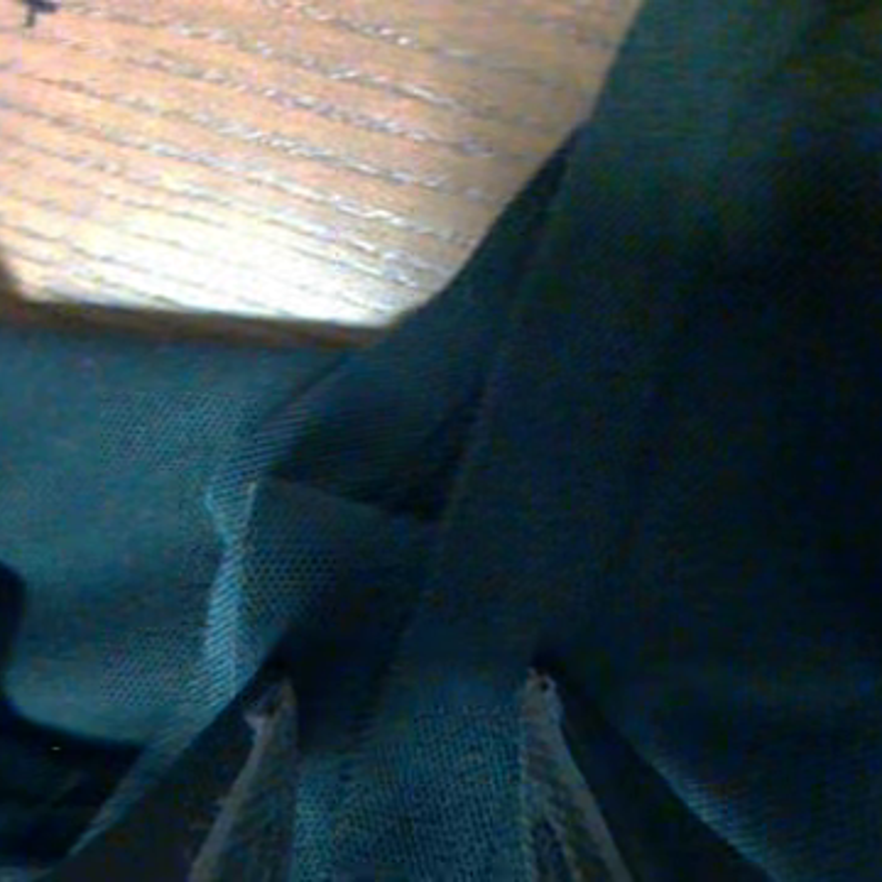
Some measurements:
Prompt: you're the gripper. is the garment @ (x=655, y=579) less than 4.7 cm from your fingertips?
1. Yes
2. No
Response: 1

